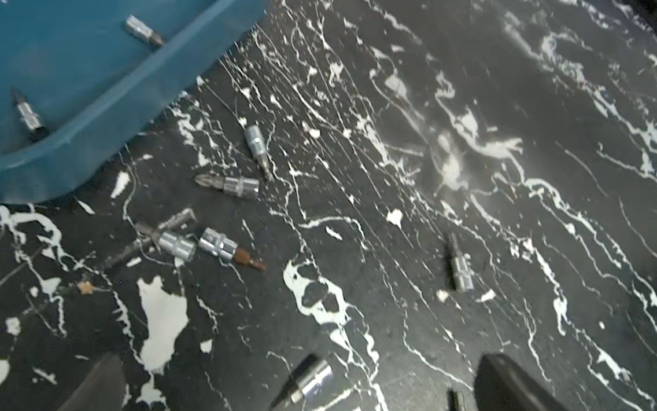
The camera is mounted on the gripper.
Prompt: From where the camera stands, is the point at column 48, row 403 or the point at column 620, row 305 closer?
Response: The point at column 48, row 403

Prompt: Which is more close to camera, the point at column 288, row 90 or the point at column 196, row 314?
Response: The point at column 196, row 314

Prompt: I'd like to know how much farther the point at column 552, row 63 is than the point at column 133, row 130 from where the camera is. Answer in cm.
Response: ~14.1 cm

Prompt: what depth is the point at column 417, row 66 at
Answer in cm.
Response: ~30.2 cm

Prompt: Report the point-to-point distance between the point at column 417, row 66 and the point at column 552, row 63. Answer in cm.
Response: ~13.6 cm

